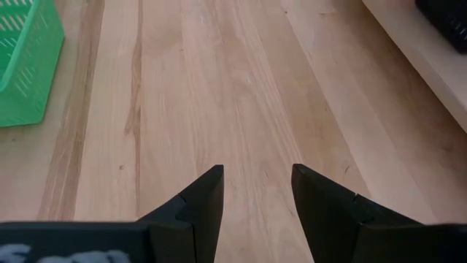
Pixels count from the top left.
How much left-right adjustment before the fingers are lined up with the green basket at (25,61)?
(a) left: 18 centimeters
(b) right: 18 centimeters
(a)
